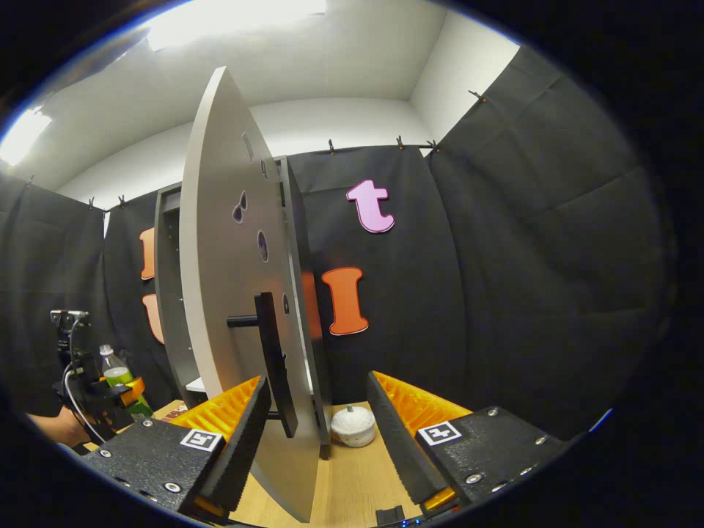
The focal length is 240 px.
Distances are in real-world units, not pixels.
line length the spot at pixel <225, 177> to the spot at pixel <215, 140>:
1.8 inches
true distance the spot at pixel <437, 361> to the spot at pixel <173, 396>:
41.2 inches
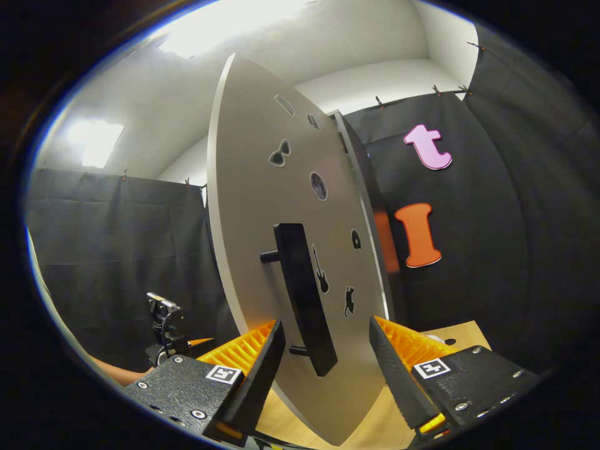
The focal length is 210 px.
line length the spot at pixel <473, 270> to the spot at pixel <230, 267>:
31.5 inches
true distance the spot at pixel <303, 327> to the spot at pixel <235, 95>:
10.2 inches
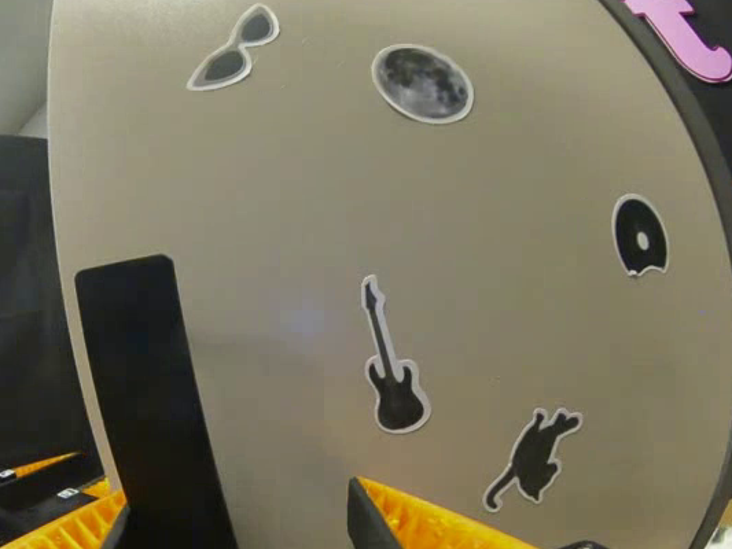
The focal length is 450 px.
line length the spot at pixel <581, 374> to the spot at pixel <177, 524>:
6.1 inches
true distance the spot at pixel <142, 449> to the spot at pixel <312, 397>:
2.4 inches
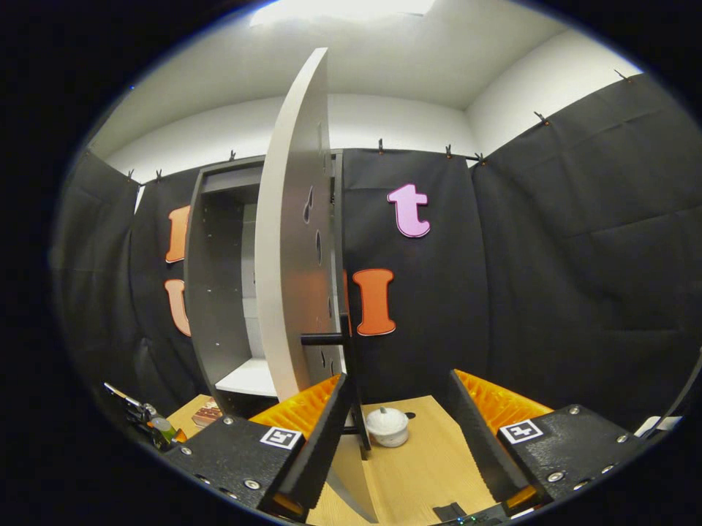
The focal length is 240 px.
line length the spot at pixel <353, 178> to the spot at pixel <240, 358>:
31.7 inches
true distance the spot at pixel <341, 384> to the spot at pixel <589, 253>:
32.8 inches
